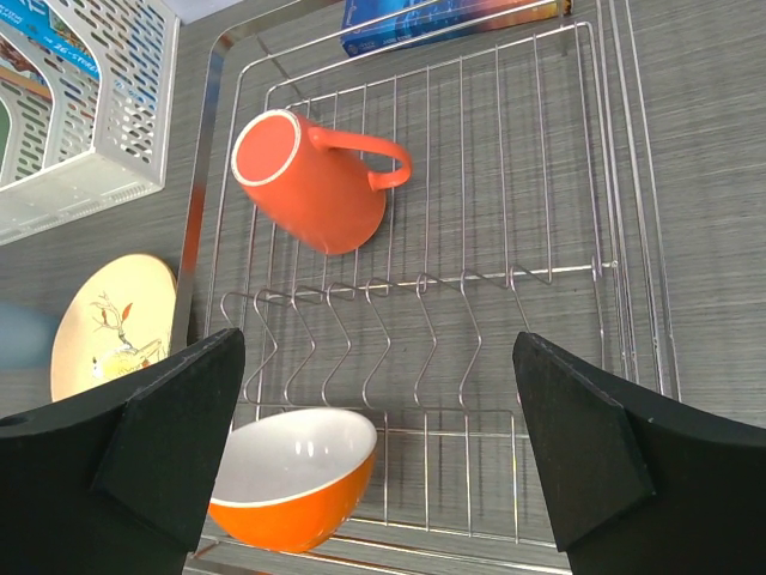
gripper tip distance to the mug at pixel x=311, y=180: 187 mm
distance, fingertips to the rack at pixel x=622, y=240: 247 mm
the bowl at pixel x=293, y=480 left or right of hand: left
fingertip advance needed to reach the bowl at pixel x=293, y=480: 17 mm
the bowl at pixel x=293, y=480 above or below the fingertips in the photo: below
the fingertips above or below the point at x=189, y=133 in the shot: below
